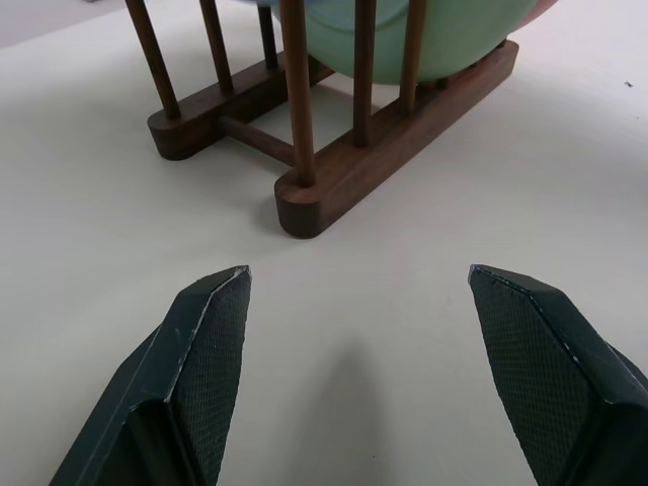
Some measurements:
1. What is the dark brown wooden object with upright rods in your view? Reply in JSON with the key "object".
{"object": "dish rack"}
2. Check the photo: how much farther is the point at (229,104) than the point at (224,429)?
5.4 inches.
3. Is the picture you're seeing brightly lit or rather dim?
The lighting is soft and somewhat dim, with faint shadows on the surface.
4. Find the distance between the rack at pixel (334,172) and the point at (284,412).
3.7 inches.
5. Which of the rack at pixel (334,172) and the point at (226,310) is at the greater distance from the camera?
The rack at pixel (334,172).
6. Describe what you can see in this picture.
A dark wooden rack with upright rods holds a rounded green item and other pieces on a white surface, with two dark gripper fingers in the foreground.
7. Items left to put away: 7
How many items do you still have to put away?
I still have 7 items to put away.
